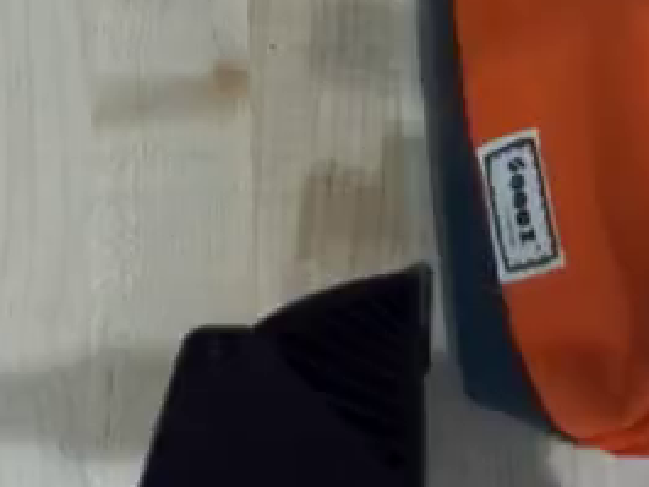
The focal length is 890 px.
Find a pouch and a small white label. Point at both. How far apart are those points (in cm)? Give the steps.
Pouch: pixel (579, 104), depth ≈ 20.8 cm
Small white label: pixel (515, 204), depth ≈ 22.7 cm
Gap across the image ≈ 2.6 cm
Depth gap = 22.7 - 20.8 = 1.9 cm
Distance = √(gap across the image² + depth gap²) = √(2.6² + 1.9²) = 3.2 cm
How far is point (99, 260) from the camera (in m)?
0.26
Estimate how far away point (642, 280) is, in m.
0.20
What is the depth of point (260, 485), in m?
0.11
